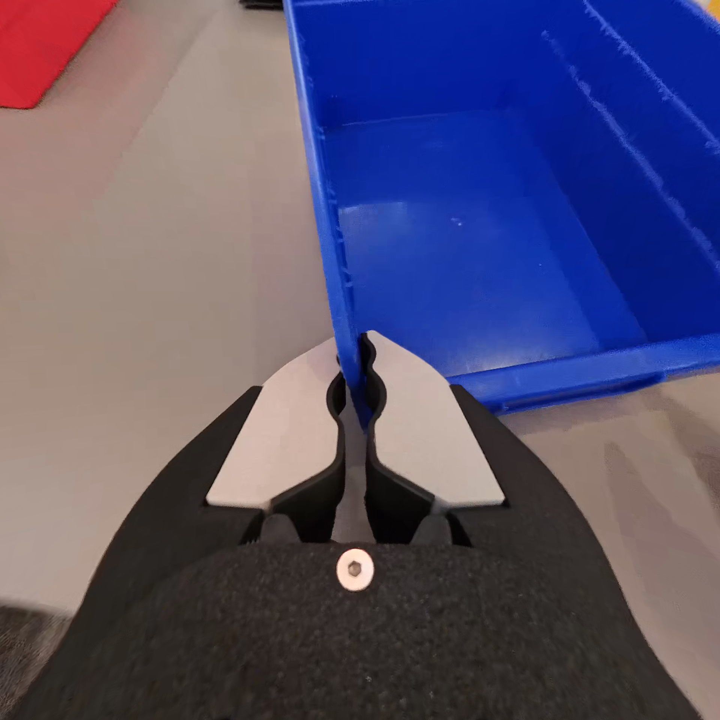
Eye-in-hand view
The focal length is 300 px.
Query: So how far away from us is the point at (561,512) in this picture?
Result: 61 millimeters or so.
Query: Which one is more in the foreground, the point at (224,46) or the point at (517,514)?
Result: That's the point at (517,514).
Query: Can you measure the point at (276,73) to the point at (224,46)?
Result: They're about 81 millimeters apart.
